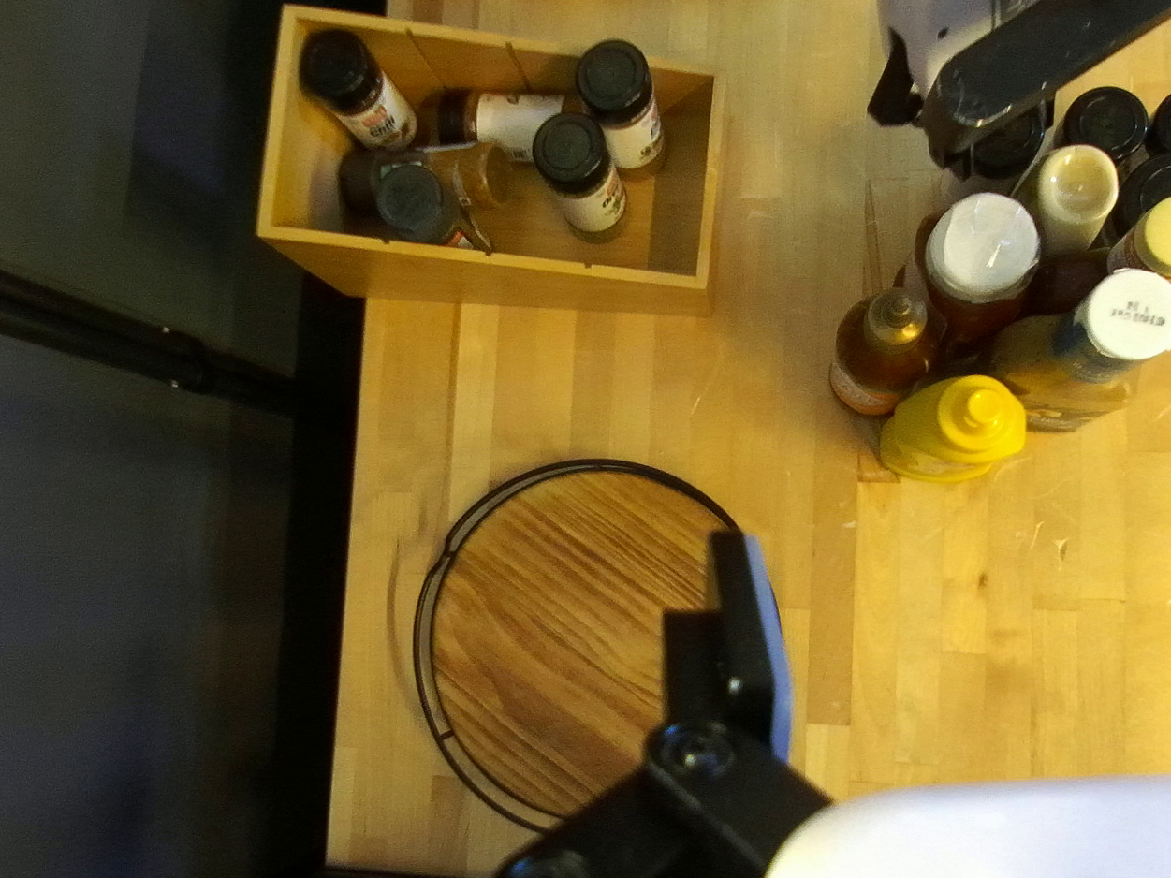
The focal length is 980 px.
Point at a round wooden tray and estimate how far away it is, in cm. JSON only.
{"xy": [574, 557], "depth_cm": 65.4}
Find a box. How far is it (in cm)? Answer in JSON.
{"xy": [306, 230], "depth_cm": 59.4}
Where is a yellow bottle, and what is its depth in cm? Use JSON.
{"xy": [955, 427], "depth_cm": 51.7}
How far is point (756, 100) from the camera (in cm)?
68.8
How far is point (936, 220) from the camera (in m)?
0.54
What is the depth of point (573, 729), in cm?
64.5
